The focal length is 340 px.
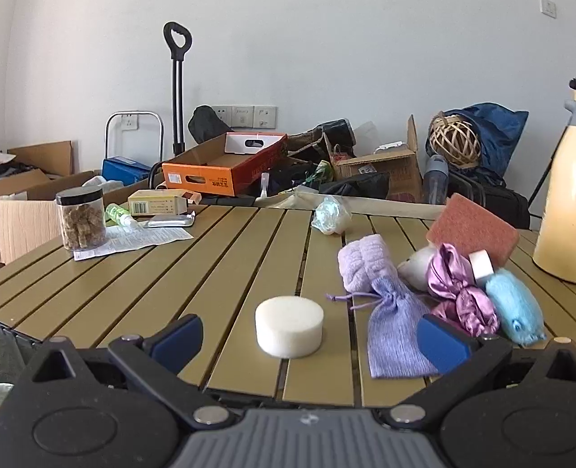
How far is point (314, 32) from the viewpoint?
1122 millimetres

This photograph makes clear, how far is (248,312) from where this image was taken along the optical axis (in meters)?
0.347

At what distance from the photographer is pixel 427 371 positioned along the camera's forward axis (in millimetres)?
247

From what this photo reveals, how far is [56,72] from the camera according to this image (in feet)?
4.079

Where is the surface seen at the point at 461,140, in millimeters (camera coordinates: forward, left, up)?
(1018, -595, 328)

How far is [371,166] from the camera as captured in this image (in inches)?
34.80

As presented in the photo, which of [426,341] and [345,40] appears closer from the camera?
[426,341]

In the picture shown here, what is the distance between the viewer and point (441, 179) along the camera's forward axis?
2.744 feet

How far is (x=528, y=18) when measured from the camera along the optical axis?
0.950 m

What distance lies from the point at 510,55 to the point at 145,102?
1561 mm

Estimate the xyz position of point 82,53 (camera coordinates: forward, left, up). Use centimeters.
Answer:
(120.9, 100.0, 85.1)

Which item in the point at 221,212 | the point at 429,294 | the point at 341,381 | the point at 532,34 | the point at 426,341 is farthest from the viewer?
the point at 532,34

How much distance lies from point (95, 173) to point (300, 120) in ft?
3.125

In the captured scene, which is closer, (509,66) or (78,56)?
(509,66)

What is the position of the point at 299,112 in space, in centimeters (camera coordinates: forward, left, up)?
(122.4, -3.9, 46.5)

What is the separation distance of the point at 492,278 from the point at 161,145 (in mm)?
1306

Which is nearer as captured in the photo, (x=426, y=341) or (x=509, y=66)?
(x=426, y=341)

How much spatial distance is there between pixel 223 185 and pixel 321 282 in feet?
1.516

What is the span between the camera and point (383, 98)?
1.167m

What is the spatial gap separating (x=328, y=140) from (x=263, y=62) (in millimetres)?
442

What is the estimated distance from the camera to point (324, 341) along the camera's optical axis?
0.993 feet

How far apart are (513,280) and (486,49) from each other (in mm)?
1242

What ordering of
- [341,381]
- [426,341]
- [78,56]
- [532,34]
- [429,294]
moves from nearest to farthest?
[426,341], [341,381], [429,294], [532,34], [78,56]
